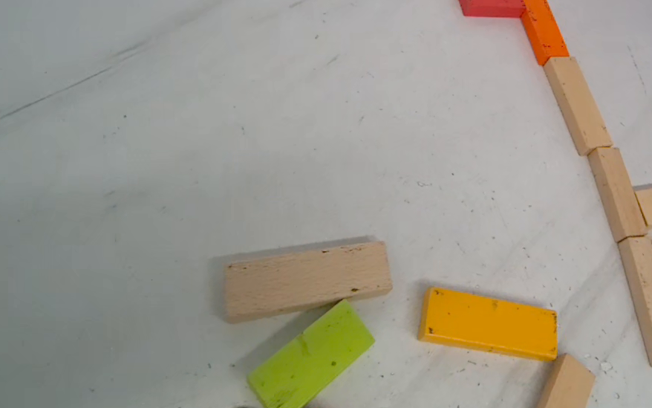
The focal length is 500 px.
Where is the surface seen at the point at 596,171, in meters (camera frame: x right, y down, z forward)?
(0.221, -0.023, 0.373)

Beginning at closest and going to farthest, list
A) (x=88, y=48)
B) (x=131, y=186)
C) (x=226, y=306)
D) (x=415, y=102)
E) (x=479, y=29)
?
(x=226, y=306) < (x=131, y=186) < (x=88, y=48) < (x=415, y=102) < (x=479, y=29)

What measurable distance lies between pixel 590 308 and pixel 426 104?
0.188 m

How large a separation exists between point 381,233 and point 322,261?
0.150 feet

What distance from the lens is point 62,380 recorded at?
29.1 cm

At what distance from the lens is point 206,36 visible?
14.52 inches

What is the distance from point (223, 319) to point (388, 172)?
0.129 metres

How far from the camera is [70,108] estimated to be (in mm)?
339

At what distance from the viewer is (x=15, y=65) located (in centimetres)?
34.4

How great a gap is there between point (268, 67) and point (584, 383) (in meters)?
0.289

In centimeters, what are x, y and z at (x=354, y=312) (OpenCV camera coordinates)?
(2.0, 5.8, 30.3)

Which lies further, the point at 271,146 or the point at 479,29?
the point at 479,29

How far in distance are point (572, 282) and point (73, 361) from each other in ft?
0.961

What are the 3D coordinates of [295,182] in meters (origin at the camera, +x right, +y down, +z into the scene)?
(-0.016, -0.014, 0.341)

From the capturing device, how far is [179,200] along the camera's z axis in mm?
328

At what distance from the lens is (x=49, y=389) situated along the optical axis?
28.9cm

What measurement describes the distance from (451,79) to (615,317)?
0.214 metres

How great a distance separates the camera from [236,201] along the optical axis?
0.332m

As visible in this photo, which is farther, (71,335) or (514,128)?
(514,128)

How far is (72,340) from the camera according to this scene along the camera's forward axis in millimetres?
297

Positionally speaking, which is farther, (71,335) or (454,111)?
(454,111)

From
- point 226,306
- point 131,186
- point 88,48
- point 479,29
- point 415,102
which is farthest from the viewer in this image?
point 479,29

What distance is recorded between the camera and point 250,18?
380 mm
